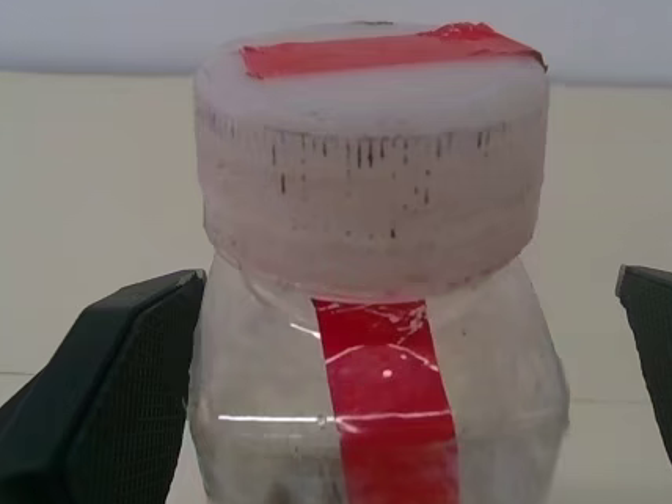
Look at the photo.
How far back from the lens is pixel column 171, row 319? 0.081 m or so.
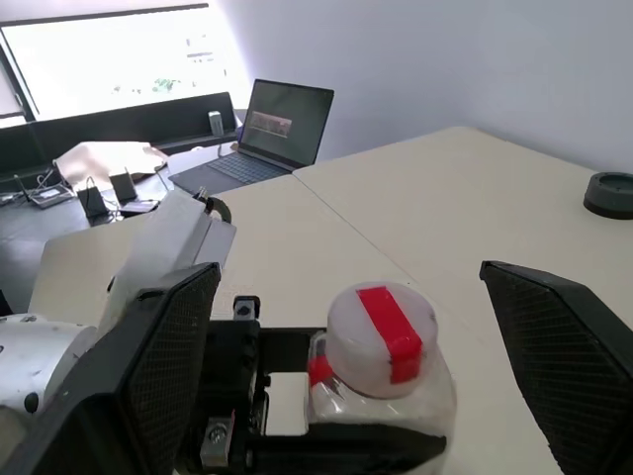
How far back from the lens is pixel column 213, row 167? 1.063 m or so.
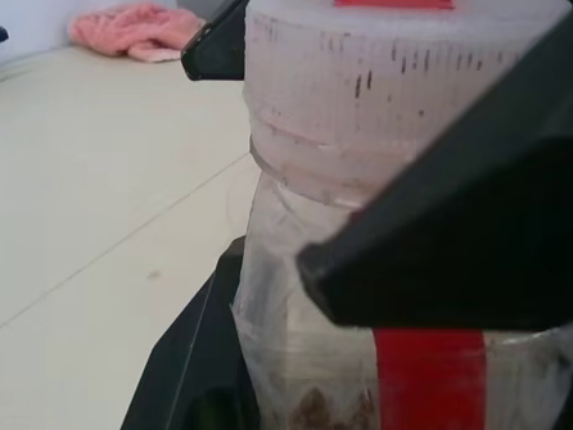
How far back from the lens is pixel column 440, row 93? 0.053 m or so.
